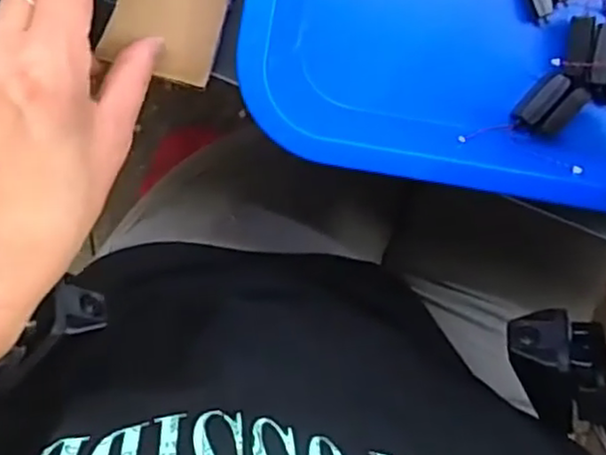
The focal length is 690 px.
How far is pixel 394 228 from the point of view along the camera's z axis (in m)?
0.54

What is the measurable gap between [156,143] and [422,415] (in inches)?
12.74

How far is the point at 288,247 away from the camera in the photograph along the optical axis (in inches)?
18.86

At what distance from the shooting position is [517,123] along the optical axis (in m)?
0.34

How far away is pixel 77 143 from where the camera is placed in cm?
24.9

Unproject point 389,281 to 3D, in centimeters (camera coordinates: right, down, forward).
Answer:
(6.0, 3.6, 50.5)

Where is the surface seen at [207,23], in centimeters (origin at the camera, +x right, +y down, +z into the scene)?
(-4.5, -9.6, 31.5)

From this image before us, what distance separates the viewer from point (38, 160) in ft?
0.78

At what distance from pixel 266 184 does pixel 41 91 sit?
265 millimetres

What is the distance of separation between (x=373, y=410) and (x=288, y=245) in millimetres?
182

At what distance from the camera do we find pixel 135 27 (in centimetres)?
30.6

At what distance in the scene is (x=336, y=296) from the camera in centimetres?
44.1

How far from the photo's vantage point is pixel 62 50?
232 millimetres

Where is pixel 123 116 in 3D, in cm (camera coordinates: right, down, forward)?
(-7.3, -4.5, 27.4)

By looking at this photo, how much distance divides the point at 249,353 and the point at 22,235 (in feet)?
0.41

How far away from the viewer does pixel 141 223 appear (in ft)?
1.67

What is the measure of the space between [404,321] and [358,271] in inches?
2.27
